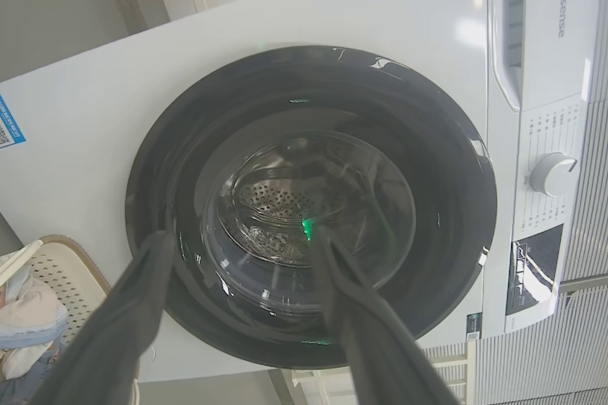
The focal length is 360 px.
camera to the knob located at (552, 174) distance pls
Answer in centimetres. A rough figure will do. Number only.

44

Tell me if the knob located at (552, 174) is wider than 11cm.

no

